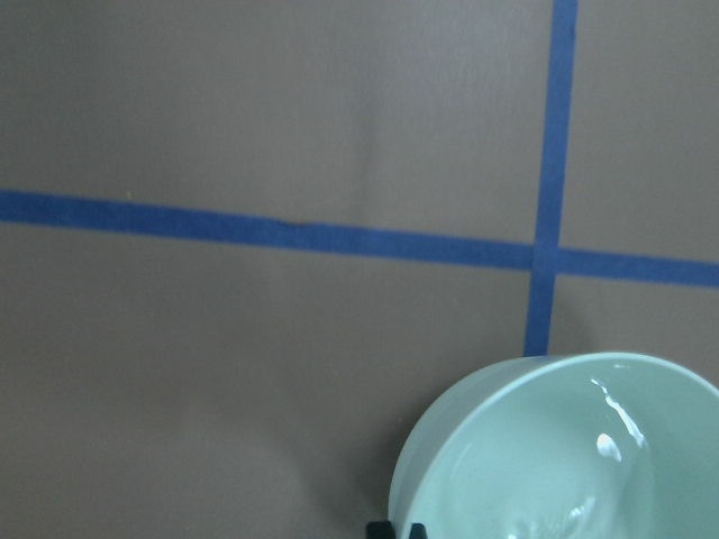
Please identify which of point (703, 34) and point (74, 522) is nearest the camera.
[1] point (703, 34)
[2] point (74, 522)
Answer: 2
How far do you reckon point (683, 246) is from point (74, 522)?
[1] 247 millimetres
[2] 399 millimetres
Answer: 1
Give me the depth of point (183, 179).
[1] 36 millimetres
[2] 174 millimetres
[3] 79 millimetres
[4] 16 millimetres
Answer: 2
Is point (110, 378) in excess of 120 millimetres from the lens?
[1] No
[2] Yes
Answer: 2
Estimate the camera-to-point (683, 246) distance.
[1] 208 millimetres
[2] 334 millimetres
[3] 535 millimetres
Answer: 1
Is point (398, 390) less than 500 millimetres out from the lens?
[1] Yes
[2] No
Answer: 1
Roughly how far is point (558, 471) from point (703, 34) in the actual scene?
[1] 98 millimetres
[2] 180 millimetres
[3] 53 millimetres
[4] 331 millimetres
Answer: 2
